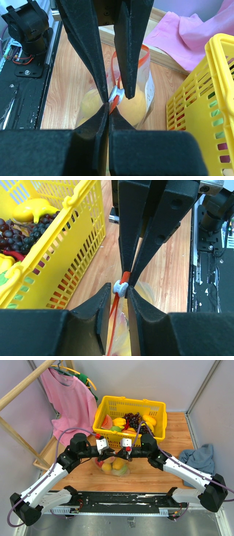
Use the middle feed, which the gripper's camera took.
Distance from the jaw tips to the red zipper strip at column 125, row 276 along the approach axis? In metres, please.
About 0.007 m along the axis.

